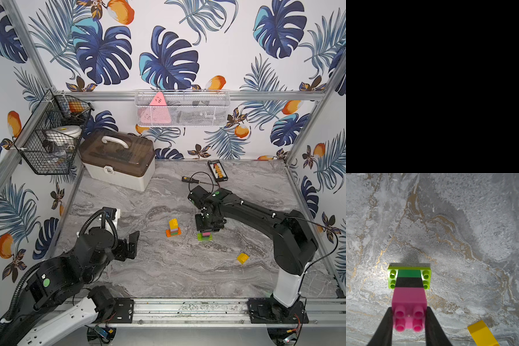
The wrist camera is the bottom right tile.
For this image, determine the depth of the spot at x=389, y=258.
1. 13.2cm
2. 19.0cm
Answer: 1
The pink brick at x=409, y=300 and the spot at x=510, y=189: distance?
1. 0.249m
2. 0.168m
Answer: 2
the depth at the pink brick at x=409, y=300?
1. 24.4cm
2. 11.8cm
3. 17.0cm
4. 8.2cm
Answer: 4
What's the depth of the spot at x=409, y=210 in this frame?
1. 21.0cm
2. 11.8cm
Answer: 2
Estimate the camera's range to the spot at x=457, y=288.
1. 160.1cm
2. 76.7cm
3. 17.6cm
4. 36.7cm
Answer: 3
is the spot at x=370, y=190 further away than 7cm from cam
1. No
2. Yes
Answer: 2
